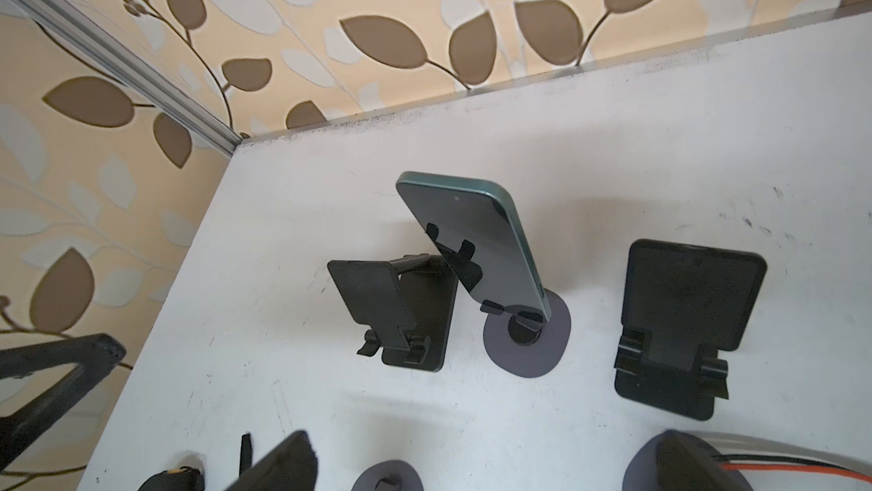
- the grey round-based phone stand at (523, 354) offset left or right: 3.8 cm right
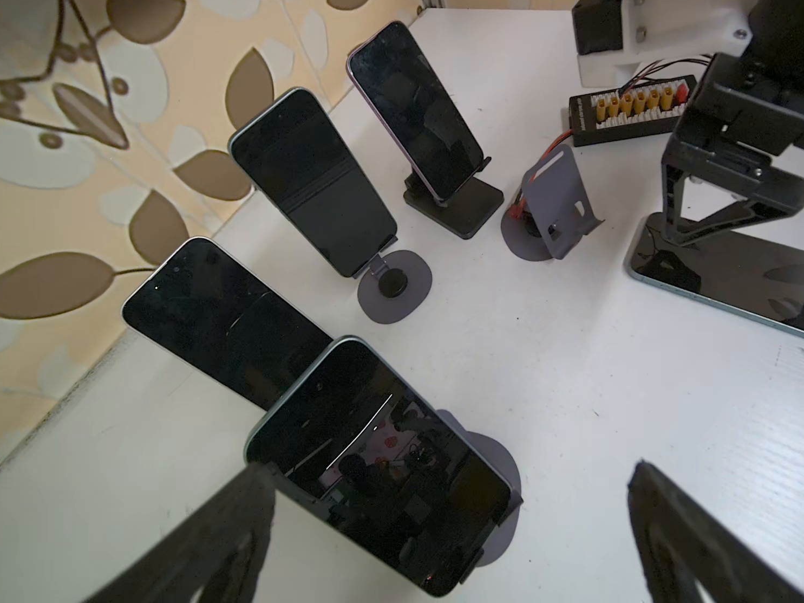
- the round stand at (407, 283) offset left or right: 4.4 cm left
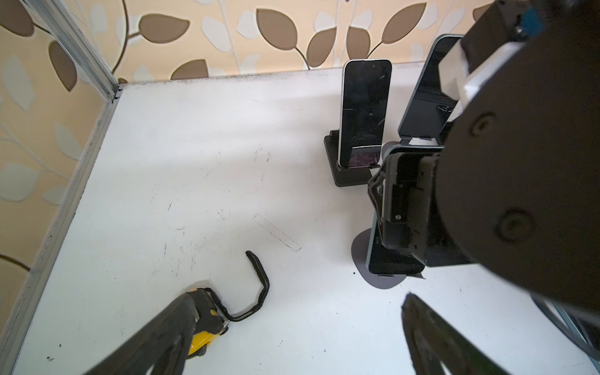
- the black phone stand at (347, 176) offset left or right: 9.0 cm right
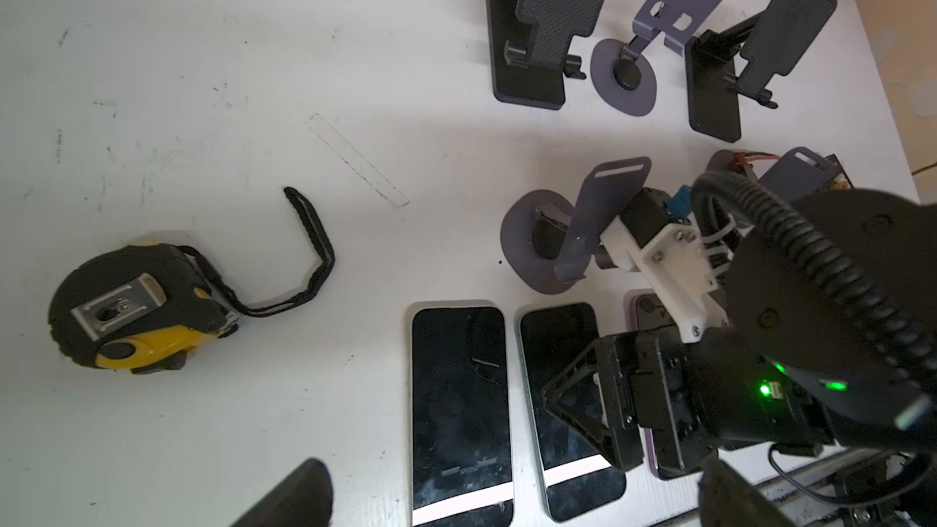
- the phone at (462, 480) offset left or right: 3.6 cm left
